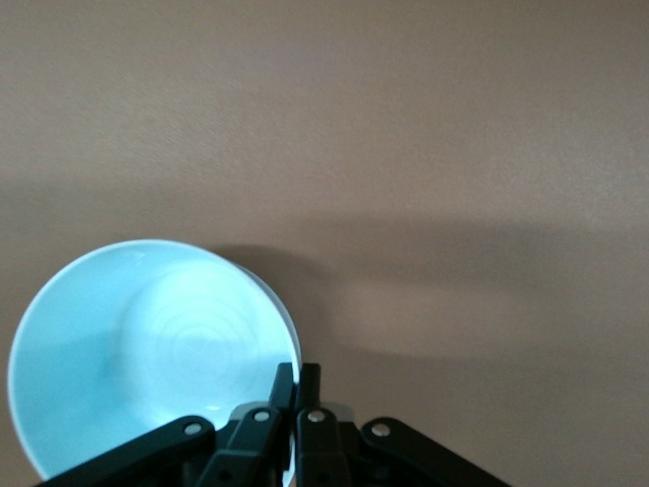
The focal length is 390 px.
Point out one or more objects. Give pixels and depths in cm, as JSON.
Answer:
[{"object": "blue bowl", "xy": [142, 344], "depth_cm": 18.6}]

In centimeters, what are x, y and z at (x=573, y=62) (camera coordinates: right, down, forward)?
(10.7, -7.9, 16.9)

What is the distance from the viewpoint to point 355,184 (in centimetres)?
17.8

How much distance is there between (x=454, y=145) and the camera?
175mm

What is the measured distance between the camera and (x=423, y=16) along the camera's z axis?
6.64 inches

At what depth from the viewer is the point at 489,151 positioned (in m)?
0.175

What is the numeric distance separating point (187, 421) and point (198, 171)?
0.358ft

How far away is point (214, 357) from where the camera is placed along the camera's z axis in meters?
0.187

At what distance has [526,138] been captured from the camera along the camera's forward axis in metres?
0.173

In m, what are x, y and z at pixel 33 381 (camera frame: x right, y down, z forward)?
(-0.116, 0.054, 0.153)

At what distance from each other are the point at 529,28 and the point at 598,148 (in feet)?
0.199

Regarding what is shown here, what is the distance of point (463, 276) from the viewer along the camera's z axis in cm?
18.2

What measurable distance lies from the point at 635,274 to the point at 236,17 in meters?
0.215

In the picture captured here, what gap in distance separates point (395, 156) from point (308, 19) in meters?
0.071

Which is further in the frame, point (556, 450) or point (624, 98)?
point (556, 450)

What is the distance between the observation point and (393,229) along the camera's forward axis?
0.591ft
